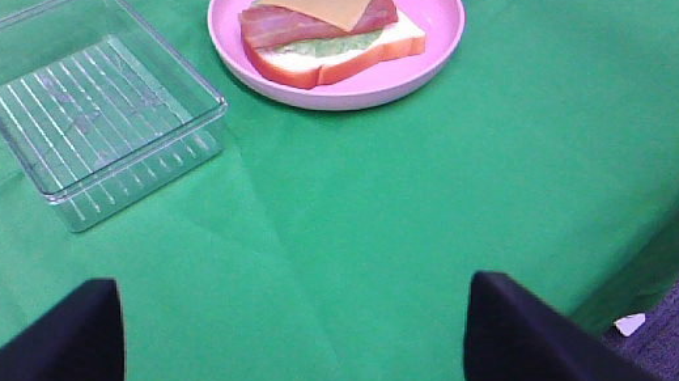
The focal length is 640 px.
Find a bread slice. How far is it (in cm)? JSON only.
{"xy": [400, 38], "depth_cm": 52.1}
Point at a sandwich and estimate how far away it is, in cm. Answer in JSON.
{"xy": [327, 22], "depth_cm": 51.8}
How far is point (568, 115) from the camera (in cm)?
49.2
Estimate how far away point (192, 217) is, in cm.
43.7
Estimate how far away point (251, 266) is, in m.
0.411
